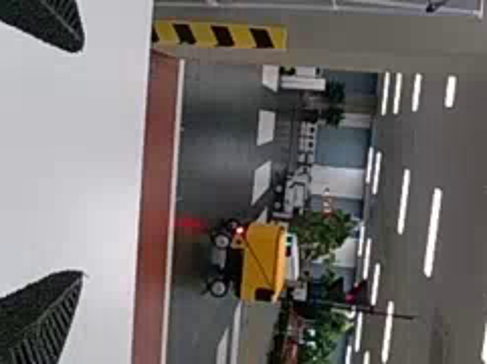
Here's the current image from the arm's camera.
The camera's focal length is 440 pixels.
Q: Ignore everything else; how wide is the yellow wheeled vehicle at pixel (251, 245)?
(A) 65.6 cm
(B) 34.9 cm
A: A
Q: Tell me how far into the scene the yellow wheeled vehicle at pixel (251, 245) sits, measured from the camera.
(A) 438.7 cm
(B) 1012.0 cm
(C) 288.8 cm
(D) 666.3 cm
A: A
